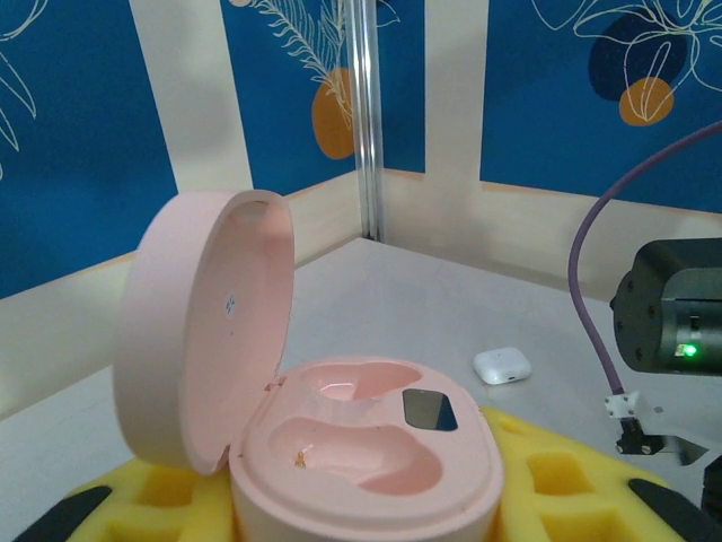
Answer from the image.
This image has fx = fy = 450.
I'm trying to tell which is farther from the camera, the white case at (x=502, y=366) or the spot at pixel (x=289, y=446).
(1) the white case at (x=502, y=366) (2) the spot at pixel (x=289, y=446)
1
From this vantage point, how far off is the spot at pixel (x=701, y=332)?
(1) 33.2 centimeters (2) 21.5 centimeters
2
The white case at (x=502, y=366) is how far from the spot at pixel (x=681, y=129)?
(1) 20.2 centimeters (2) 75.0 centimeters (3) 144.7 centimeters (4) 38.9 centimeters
4
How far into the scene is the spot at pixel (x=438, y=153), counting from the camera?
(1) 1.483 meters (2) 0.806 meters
2
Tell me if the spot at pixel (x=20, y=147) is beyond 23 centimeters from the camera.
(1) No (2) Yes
2
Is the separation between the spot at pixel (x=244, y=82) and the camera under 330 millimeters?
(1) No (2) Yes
1
